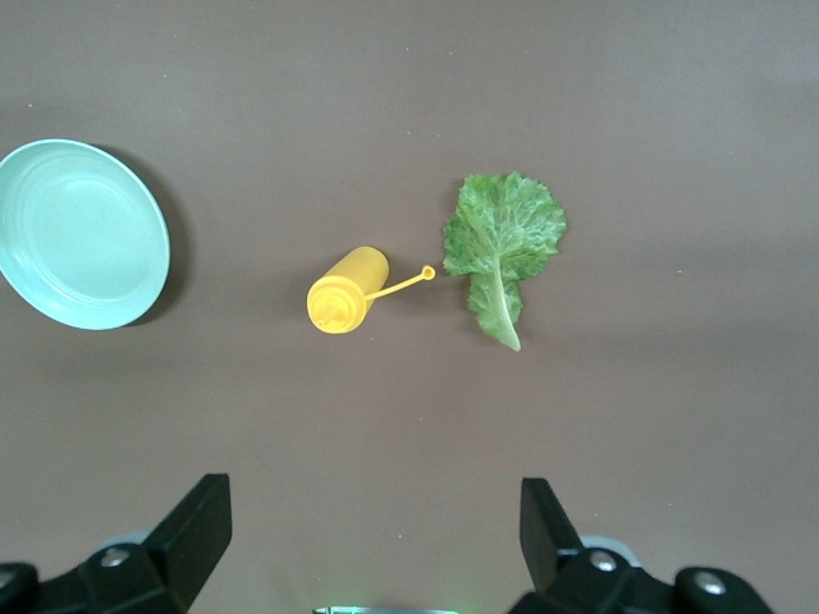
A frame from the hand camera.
- Suppose the lettuce at column 504, row 229 and the yellow bottle at column 339, row 299 switched positions. On which side of the lettuce at column 504, row 229 would the yellow bottle at column 339, row 299 then be, left or right?
= right
- If a divider were set up midway between the yellow bottle at column 339, row 299 and the lettuce at column 504, row 229, which compartment would the lettuce at column 504, row 229 end up in, from the camera's view: right or left?
= right
